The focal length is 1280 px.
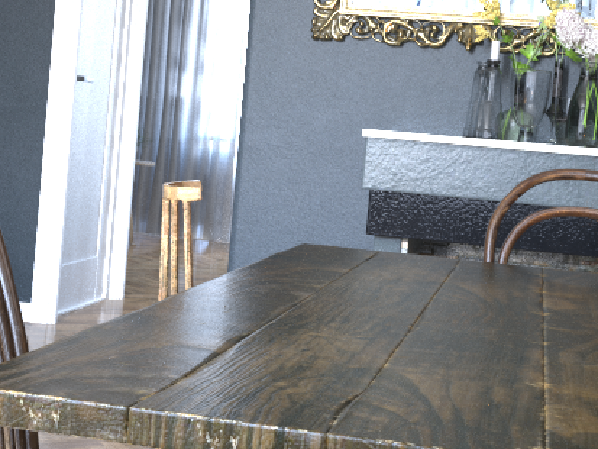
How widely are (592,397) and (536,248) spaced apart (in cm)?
240

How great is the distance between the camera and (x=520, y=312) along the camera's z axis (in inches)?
72.1

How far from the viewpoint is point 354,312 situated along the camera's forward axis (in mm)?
1683

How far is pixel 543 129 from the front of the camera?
4168 millimetres

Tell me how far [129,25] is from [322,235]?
2.58 meters

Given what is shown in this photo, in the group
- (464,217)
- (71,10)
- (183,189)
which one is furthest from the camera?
(71,10)

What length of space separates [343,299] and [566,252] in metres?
1.92

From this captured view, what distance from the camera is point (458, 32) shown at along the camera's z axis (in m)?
4.16

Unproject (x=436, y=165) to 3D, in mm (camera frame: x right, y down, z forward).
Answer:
(389, -167, 3635)

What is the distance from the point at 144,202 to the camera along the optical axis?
34.1 feet

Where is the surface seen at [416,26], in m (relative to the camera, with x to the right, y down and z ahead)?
(0.39, -0.65, 4.22)

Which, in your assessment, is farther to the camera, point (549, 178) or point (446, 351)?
point (549, 178)

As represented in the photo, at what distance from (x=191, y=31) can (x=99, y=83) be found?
4.13 meters

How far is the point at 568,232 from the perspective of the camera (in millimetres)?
3597

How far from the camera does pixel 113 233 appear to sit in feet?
21.6

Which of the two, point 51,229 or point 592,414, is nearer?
point 592,414

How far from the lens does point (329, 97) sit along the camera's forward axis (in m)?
4.29

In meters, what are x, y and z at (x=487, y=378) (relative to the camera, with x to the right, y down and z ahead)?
(0.19, 0.15, 1.29)

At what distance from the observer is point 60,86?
18.4 feet

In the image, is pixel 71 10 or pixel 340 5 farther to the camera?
pixel 71 10

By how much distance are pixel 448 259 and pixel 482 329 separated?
35.7 inches

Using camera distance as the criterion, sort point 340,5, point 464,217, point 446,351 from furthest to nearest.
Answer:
1. point 340,5
2. point 464,217
3. point 446,351

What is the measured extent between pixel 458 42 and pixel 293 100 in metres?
0.58
